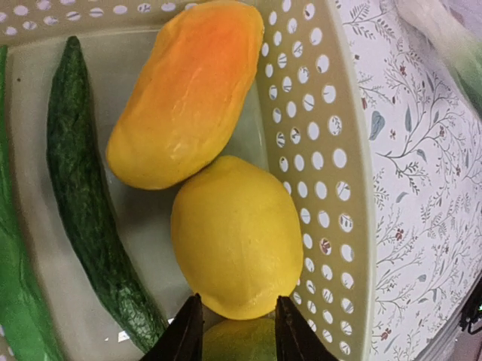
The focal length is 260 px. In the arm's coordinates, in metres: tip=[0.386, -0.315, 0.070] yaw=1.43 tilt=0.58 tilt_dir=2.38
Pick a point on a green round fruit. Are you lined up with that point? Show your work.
Green round fruit: pixel (231, 340)
Spot straight below the gripper: (230, 296)
Error right in the picture ~ 0.005 m
Error up in the picture ~ -0.039 m
Picture right, in the arm's axes = (cos(yaw), sin(yaw)) = (cos(1.43), sin(1.43)) = (0.140, 0.990)
Picture up, in the arm's axes = (-sin(yaw), cos(yaw)) = (-0.990, 0.140)
Move = error right * picture right + error up * picture up = 0.005 * (0.140, 0.990) + (-0.039) * (-0.990, 0.140) = (0.039, -0.001) m
Goal = tip + move = (0.386, -0.315) + (0.039, -0.001) = (0.425, -0.316) m
Distance to move = sqrt(0.039**2 + (-0.001)**2) = 0.039 m
Lined up (within 0.02 m)? 0.039 >= 0.02, so no
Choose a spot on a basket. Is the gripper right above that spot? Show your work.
Basket: pixel (302, 131)
Spot straight below the gripper: (230, 296)
Error right in the picture ~ 0.043 m
Error up in the picture ~ 0.077 m
Picture right, in the arm's axes = (cos(yaw), sin(yaw)) = (cos(1.43), sin(1.43)) = (0.140, 0.990)
Picture up, in the arm's axes = (-sin(yaw), cos(yaw)) = (-0.990, 0.140)
Move = error right * picture right + error up * picture up = 0.043 * (0.140, 0.990) + 0.077 * (-0.990, 0.140) = (-0.070, 0.053) m
Goal = tip + move = (0.386, -0.315) + (-0.070, 0.053) = (0.316, -0.262) m
Distance to move = sqrt((-0.070)**2 + 0.053**2) = 0.088 m
Lined up (within 0.02 m)? 0.088 >= 0.02, so no
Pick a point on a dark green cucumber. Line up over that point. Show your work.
Dark green cucumber: pixel (77, 174)
Spot straight below the gripper: (230, 296)
Error right in the picture ~ -0.069 m
Error up in the picture ~ 0.054 m
Picture right, in the arm's axes = (cos(yaw), sin(yaw)) = (cos(1.43), sin(1.43)) = (0.140, 0.990)
Picture up, in the arm's axes = (-sin(yaw), cos(yaw)) = (-0.990, 0.140)
Move = error right * picture right + error up * picture up = -0.069 * (0.140, 0.990) + 0.054 * (-0.990, 0.140) = (-0.063, -0.061) m
Goal = tip + move = (0.386, -0.315) + (-0.063, -0.061) = (0.323, -0.376) m
Distance to move = sqrt((-0.063)**2 + (-0.061)**2) = 0.088 m
Lined up already (within 0.02 m)? 0.088 >= 0.02, so no
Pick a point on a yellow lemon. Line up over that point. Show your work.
Yellow lemon: pixel (236, 233)
Spot straight below the gripper: (230, 296)
Error right in the picture ~ 0.002 m
Error up in the picture ~ 0.029 m
Picture right, in the arm's axes = (cos(yaw), sin(yaw)) = (cos(1.43), sin(1.43)) = (0.140, 0.990)
Picture up, in the arm's axes = (-sin(yaw), cos(yaw)) = (-0.990, 0.140)
Move = error right * picture right + error up * picture up = 0.002 * (0.140, 0.990) + 0.029 * (-0.990, 0.140) = (-0.028, 0.006) m
Goal = tip + move = (0.386, -0.315) + (-0.028, 0.006) = (0.358, -0.309) m
Distance to move = sqrt((-0.028)**2 + 0.006**2) = 0.029 m
Lined up already (within 0.02 m)? 0.029 >= 0.02, so no
